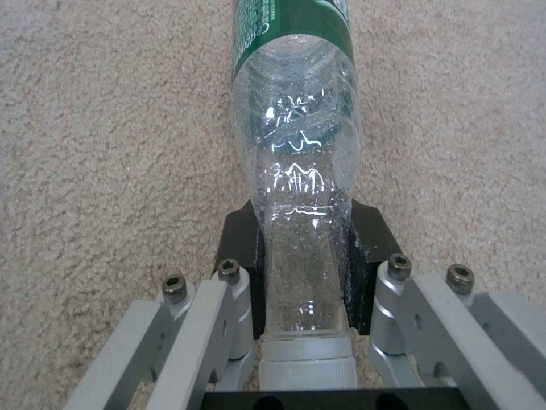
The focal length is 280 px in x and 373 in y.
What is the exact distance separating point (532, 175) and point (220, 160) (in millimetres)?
190

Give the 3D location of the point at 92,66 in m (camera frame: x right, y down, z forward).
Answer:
(-0.114, -0.065, 0.172)

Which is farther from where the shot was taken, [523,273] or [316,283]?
[523,273]

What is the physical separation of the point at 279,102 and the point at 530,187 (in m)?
0.168

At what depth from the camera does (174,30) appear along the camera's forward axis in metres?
0.188

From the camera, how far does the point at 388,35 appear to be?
0.199 meters

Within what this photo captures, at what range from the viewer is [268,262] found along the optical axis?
100 mm

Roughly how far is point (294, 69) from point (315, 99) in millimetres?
12

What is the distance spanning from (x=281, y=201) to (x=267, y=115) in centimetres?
2.6

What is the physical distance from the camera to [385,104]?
179 millimetres

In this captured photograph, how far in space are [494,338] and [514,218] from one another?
121 mm

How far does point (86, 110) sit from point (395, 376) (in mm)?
185

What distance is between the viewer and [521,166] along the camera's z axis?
173 mm

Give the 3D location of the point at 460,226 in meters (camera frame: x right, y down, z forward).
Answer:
(0.103, 0.008, 0.156)

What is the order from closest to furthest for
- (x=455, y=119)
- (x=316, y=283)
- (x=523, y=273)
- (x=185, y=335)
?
(x=185, y=335) < (x=316, y=283) < (x=523, y=273) < (x=455, y=119)

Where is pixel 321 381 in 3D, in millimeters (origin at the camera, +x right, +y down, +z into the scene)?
(15, 42, 88)

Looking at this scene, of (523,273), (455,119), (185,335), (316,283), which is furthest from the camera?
(455,119)

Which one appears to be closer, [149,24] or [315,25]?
[315,25]

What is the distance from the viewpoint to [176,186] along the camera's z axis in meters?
0.149

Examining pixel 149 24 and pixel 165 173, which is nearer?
pixel 165 173

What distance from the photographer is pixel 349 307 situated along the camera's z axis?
10.2cm

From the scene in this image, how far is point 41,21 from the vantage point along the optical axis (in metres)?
0.179

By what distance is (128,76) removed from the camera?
0.563 feet
